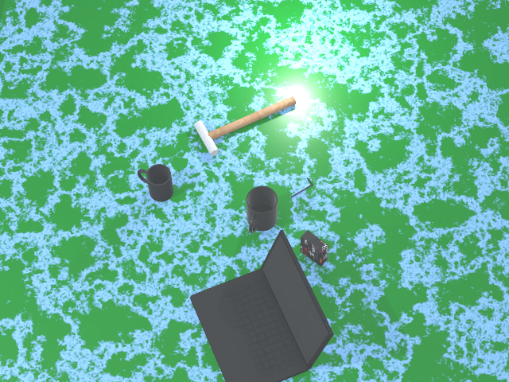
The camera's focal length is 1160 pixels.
The distance between the camera and the box located at (x=314, y=247) comes out to 3.1 metres.
The distance between the lens and the laptop located at (x=264, y=320) is 3.0 metres.
The direct distance between the hammer located at (x=238, y=123) and the point at (x=101, y=134) works out to 0.4 metres.
From where the picture was taken, the mug located at (x=262, y=208) is about 3.2 metres away.
